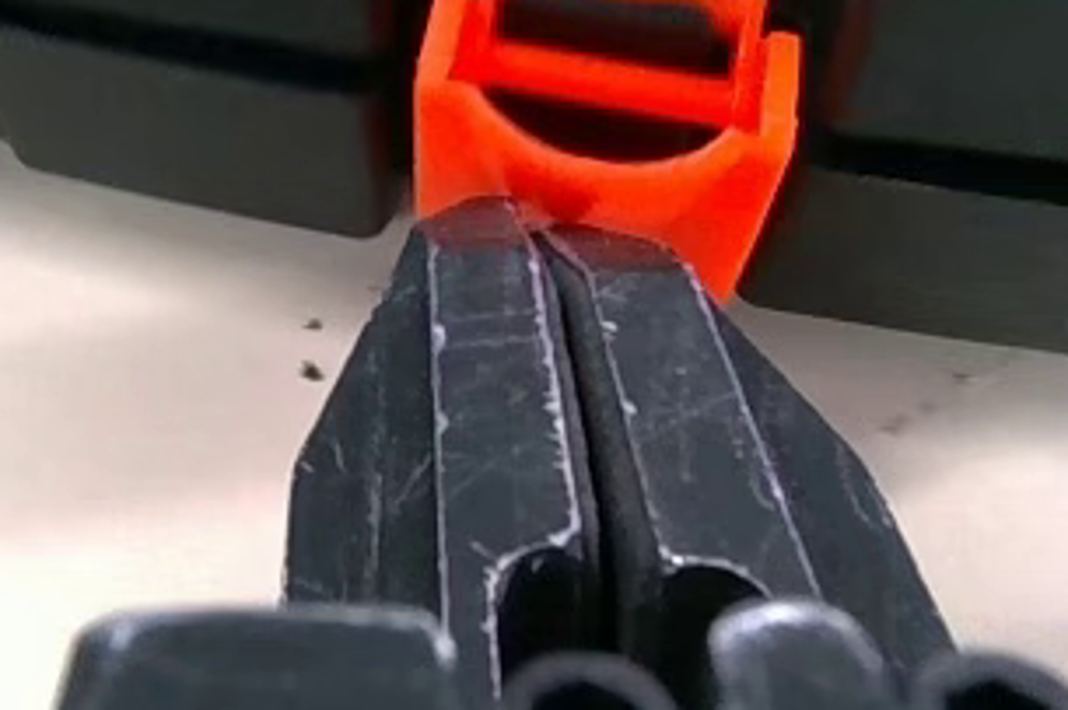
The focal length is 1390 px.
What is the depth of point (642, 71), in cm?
10.6
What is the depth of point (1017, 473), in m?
0.129
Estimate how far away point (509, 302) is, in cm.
8.1
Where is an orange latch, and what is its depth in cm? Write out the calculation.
Position in the image: (702, 201)
Edges: (420, 50), (793, 149)
Apparent size = sqrt((793 - 420)**2 + (149 - 50)**2) = 386 px
Real size ~ 2.9 cm
Distance from the camera = focal length * real size / apparent size = 1390 * 2.9 / 386 = 10.4 cm
